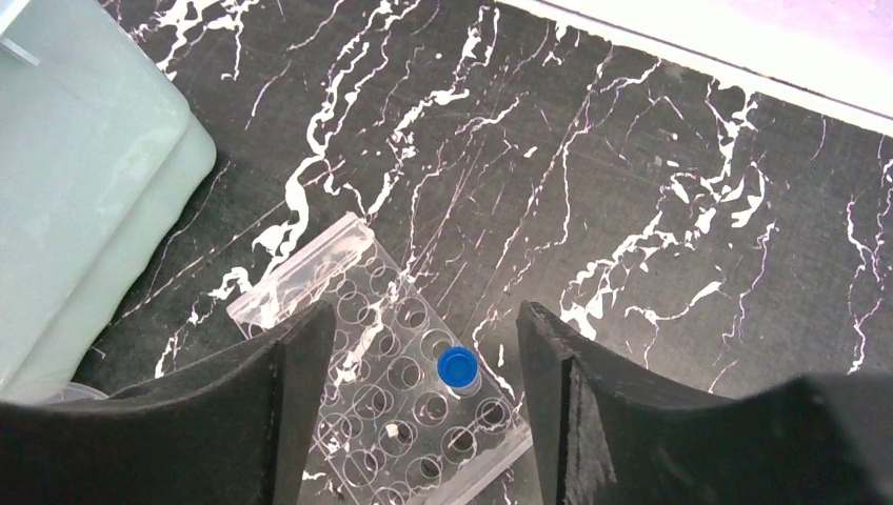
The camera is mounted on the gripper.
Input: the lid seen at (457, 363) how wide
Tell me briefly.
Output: roughly 1.3 centimeters
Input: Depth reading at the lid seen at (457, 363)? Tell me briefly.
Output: Maybe 14.8 centimeters.
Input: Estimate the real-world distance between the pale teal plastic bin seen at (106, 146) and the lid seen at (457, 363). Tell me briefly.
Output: That's roughly 17.6 centimeters.
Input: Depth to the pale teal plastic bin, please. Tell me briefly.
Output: About 19.3 centimeters from the camera.
